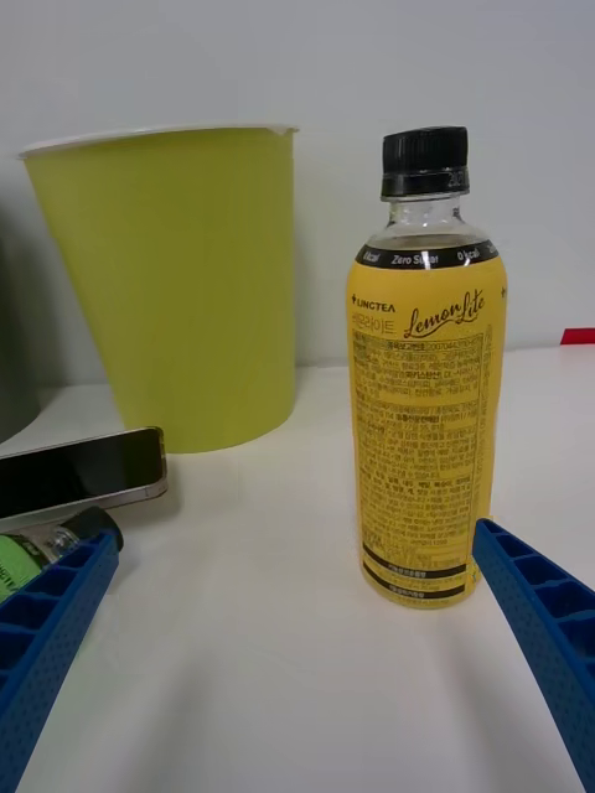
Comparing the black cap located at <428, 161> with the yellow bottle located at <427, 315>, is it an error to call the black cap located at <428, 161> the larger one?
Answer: Yes.
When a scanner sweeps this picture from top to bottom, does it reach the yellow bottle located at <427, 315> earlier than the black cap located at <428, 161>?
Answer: No.
